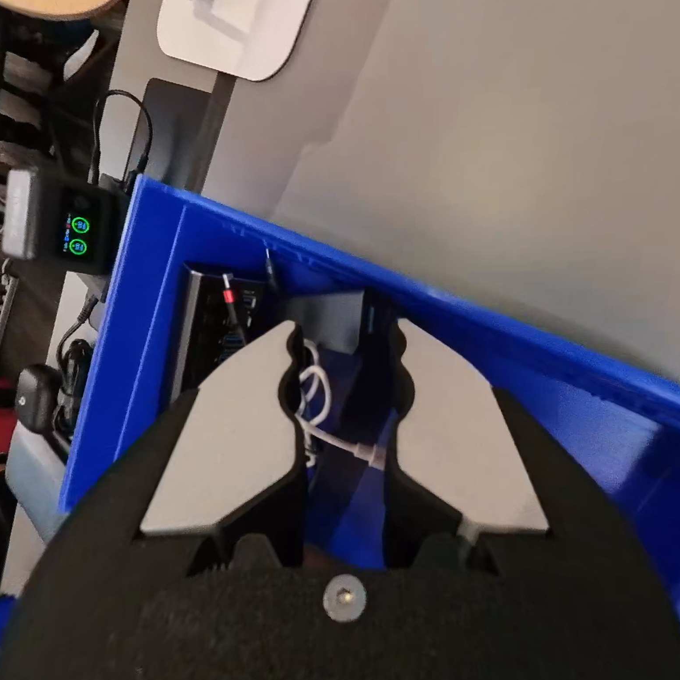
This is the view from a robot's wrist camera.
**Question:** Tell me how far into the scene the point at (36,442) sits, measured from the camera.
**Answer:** 43 centimetres

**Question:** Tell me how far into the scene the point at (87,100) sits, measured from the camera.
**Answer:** 155 centimetres

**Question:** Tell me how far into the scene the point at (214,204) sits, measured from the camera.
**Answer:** 17 centimetres

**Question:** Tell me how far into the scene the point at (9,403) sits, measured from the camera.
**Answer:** 73 centimetres

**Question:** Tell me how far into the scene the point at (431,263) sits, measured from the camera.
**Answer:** 22 centimetres

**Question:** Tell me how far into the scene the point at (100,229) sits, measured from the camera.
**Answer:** 32 centimetres

